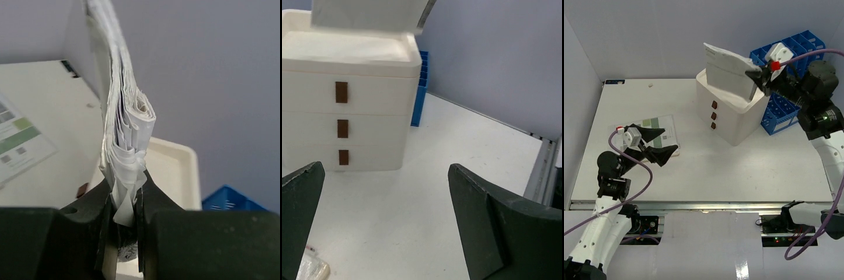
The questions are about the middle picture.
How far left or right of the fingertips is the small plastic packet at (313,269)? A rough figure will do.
Left 5 in.
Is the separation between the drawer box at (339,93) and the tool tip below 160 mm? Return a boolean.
False
